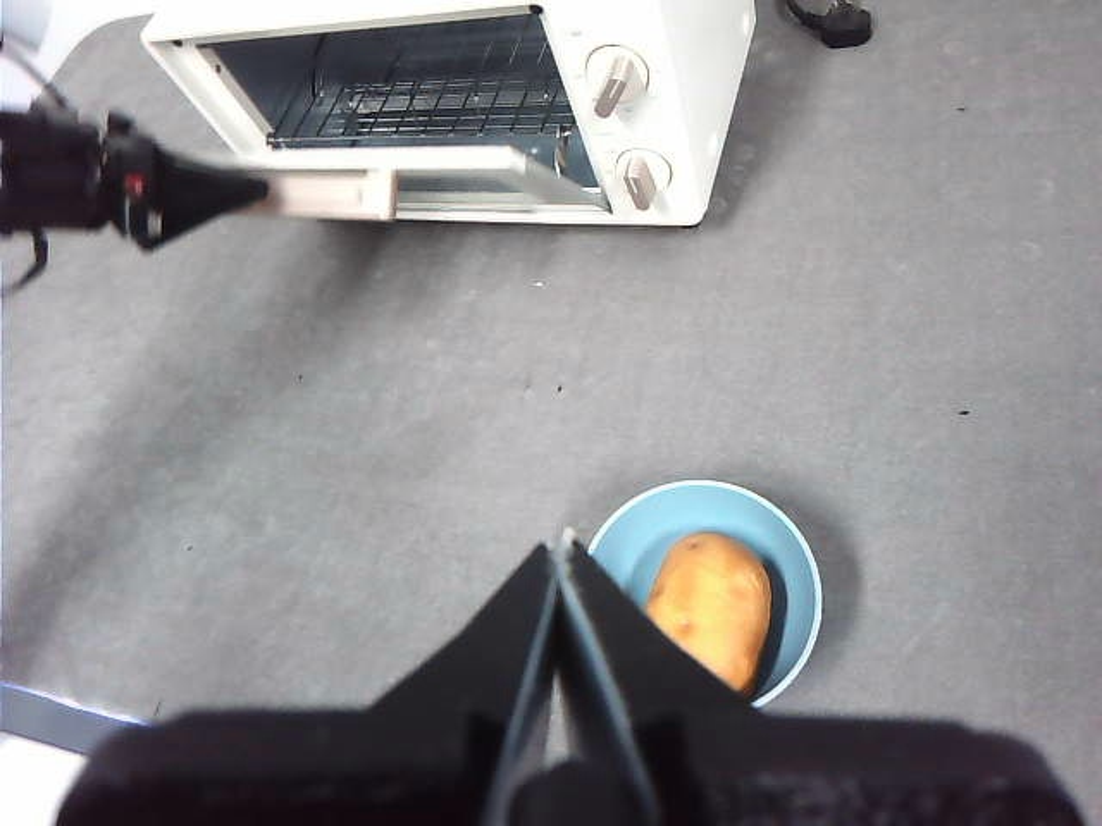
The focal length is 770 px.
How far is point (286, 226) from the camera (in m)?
0.699
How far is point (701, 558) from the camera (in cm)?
39.2
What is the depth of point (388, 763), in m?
0.053
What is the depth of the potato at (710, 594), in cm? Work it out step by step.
Actual size: about 6.1 cm
Edges: (666, 559), (765, 639)
Apparent size = sqrt((765 - 666)^2 + (639 - 559)^2) = 127 px
Depth = focal length * actual size / apparent size = 770 * 6.1 / 127 = 37.0 cm
